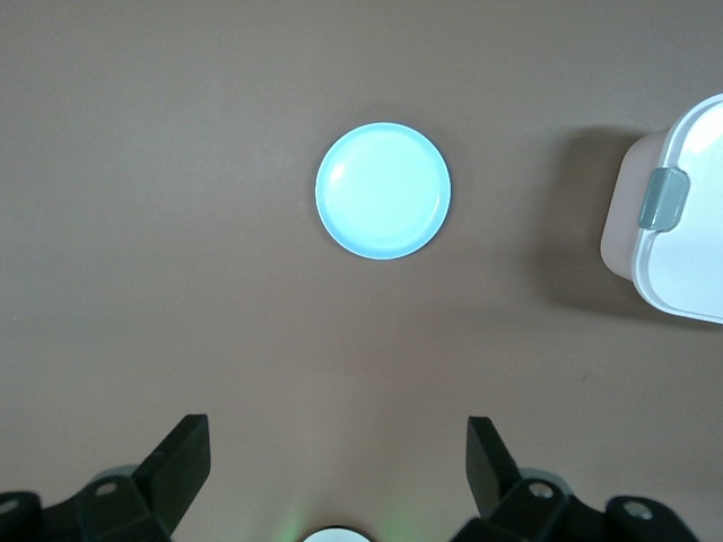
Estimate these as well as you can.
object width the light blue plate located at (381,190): 18.7 centimeters
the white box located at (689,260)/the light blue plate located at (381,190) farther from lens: the light blue plate
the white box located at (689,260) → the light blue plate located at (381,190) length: 37.3 centimeters
